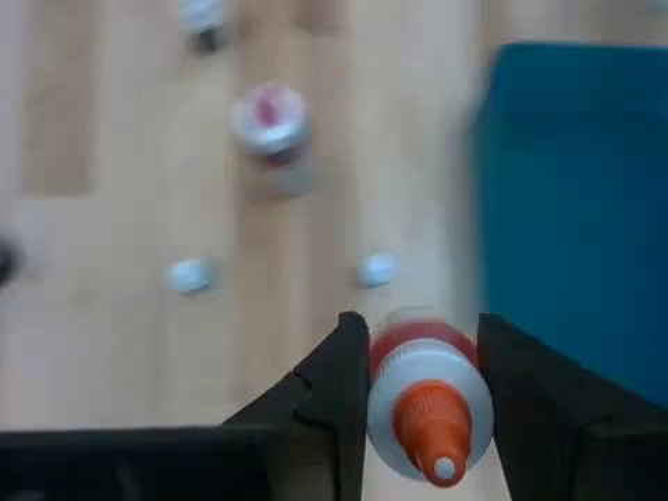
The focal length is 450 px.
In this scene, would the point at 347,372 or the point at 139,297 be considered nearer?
the point at 347,372

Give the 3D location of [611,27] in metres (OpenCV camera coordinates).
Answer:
(0.230, -0.186, 0.353)

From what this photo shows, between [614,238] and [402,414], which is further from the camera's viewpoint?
[614,238]

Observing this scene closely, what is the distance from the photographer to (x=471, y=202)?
318 millimetres

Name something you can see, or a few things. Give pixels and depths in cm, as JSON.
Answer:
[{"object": "orange-red food coloring bottle", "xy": [426, 401], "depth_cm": 8.2}, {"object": "white collar", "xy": [390, 393], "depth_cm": 8.7}]

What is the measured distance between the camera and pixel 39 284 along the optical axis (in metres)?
0.302

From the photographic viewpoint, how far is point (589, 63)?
0.934 feet

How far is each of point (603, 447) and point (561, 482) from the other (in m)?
0.014

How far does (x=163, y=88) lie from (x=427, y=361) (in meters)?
0.305

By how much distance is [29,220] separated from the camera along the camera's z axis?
1.007 ft

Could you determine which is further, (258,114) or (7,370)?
(7,370)

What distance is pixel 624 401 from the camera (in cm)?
6.0

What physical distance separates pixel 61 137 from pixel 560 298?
1.185ft

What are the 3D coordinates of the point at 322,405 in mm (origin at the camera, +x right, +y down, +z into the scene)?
(-2, 22, 65)

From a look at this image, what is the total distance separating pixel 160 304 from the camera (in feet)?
0.996

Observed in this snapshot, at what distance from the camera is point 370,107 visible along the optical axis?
332 millimetres

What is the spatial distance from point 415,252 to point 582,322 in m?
0.135

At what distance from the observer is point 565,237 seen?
32.6 cm
